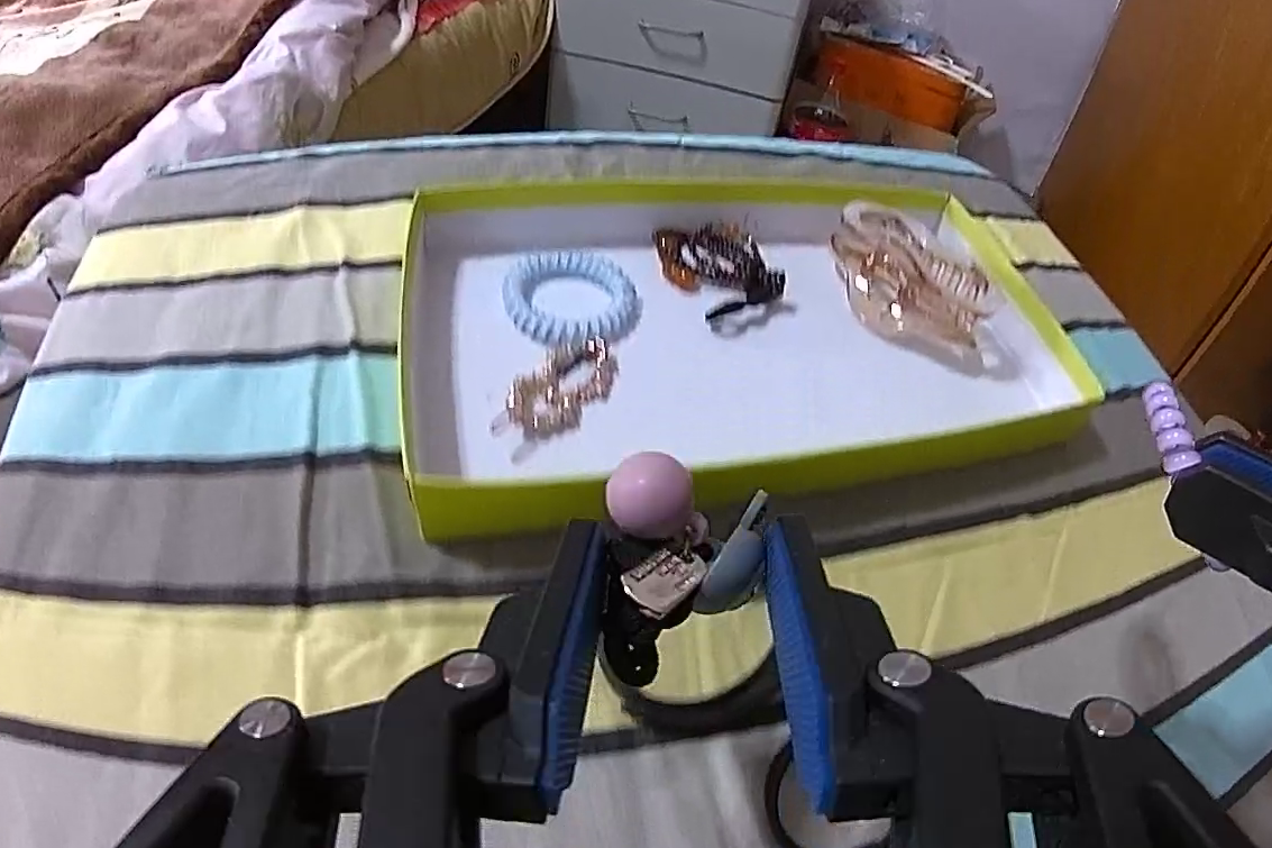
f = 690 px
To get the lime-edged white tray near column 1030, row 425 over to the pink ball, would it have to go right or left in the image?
Left
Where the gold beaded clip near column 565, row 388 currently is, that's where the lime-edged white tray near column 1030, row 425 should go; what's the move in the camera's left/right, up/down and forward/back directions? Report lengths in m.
0.179 metres to the left, 0.015 metres up, 0.001 metres forward
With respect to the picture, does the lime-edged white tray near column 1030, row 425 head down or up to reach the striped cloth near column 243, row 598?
Down
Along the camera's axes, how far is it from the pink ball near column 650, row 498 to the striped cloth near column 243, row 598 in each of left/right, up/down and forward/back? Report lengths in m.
0.128 metres to the left, 0.050 metres down, 0.060 metres forward
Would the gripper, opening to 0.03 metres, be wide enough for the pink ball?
Yep
